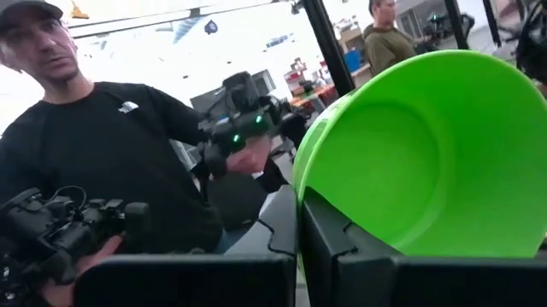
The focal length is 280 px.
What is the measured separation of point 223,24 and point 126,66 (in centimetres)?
154.1

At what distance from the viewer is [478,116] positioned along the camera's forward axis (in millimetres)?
135

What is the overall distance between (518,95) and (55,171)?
82.2 cm

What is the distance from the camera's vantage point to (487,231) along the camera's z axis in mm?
138

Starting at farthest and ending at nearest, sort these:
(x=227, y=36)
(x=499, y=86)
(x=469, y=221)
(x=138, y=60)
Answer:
(x=227, y=36) → (x=138, y=60) → (x=469, y=221) → (x=499, y=86)

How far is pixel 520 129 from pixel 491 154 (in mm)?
17

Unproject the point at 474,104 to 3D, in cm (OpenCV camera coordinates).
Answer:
(9.7, -2.4, 13.2)

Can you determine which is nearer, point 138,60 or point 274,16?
point 138,60

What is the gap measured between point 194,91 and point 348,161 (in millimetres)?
4311

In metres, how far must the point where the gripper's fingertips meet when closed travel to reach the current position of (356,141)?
0.057

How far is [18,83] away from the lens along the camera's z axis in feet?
8.861

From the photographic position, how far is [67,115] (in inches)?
27.72

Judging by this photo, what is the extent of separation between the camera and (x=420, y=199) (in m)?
0.157

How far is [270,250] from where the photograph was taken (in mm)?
61

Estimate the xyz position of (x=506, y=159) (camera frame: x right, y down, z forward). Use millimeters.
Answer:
(115, 3, 135)

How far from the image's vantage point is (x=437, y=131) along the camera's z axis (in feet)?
0.491

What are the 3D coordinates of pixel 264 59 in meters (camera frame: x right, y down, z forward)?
(-0.120, -1.525, 4.487)

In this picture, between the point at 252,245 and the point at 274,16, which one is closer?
the point at 252,245

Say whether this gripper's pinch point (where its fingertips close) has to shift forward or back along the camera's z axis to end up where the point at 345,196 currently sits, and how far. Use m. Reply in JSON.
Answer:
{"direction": "forward", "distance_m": 0.042}

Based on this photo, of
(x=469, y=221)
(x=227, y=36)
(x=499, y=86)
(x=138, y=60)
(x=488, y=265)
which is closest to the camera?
(x=488, y=265)

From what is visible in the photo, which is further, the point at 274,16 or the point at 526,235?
the point at 274,16

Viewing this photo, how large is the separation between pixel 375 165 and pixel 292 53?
15.550ft

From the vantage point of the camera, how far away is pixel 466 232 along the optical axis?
0.144m

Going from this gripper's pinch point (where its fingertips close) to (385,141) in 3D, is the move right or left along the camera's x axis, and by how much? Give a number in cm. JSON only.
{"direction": "right", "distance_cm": 5.0}

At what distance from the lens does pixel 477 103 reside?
0.131 metres

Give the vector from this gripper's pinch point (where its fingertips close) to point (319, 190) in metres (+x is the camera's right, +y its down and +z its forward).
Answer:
(0.014, 0.001, 0.038)

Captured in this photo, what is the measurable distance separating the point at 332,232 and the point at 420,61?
8.5 centimetres
